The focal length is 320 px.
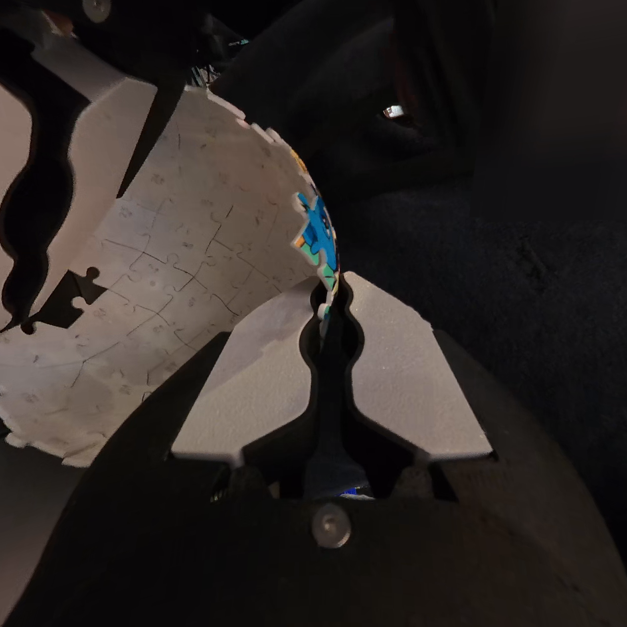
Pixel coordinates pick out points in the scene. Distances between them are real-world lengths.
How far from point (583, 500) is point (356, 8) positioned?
307 mm

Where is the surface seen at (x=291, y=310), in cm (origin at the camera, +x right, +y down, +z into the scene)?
(-0.7, -0.1, 10.4)

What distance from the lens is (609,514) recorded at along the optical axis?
0.156m

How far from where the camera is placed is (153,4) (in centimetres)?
6.5

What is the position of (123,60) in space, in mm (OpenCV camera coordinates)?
(-44, -60, 76)

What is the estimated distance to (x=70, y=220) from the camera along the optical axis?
0.099 m

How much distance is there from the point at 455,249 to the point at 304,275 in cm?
9.2

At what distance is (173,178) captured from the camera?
0.154 meters

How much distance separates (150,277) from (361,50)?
215 mm

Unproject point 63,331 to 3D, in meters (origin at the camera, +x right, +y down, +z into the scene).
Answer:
(-0.109, 0.007, 0.148)

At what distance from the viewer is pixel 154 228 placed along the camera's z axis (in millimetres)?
168

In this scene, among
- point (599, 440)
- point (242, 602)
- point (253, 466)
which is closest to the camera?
point (242, 602)

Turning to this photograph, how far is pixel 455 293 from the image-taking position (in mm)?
175

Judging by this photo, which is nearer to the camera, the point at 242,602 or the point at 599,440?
the point at 242,602

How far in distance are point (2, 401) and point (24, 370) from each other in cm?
1.6

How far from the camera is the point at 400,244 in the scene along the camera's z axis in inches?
7.56

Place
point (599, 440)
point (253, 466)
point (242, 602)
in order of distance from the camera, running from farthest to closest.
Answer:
1. point (599, 440)
2. point (253, 466)
3. point (242, 602)

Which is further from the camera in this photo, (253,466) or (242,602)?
(253,466)

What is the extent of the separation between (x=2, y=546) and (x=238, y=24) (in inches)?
14.92

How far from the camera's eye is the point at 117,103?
83 mm

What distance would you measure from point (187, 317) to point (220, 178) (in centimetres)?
7.6

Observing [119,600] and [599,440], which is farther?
[599,440]

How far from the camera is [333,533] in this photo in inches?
2.06
